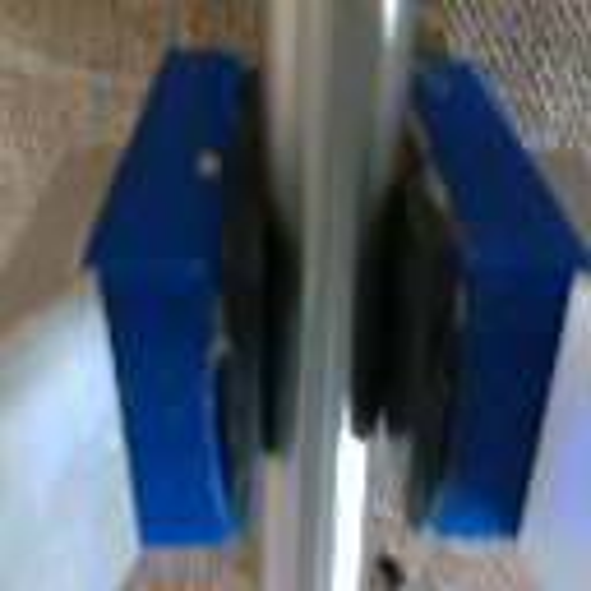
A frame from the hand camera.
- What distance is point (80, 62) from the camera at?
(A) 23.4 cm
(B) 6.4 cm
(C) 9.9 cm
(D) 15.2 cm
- (D) 15.2 cm
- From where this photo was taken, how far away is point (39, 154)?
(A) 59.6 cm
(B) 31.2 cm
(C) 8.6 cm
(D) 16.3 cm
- (D) 16.3 cm
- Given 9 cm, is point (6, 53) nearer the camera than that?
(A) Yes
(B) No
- (B) No
